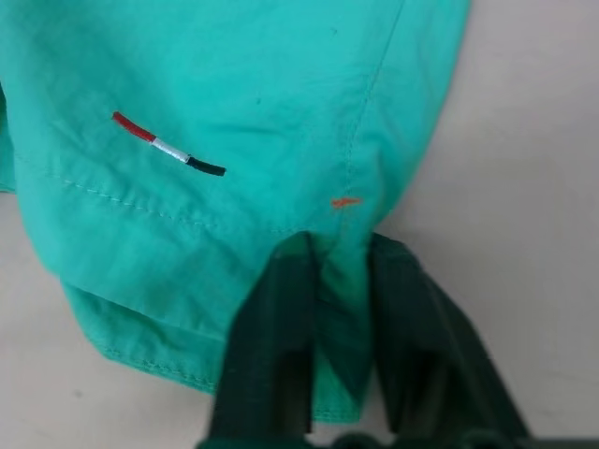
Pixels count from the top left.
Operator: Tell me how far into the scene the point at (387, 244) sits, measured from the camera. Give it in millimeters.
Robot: 81 millimeters
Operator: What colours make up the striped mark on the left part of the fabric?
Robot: Red, white and black
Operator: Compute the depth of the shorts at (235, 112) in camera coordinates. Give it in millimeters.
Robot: 109 millimeters
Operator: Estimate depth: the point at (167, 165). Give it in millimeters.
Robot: 110 millimeters
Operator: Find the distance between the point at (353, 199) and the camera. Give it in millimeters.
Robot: 89 millimeters
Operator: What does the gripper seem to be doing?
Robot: It seems to be gripping or reaching for the edge of a piece of clothing, perhaps to fold or move it.
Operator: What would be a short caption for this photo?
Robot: Gripper at the edge of a teal garment
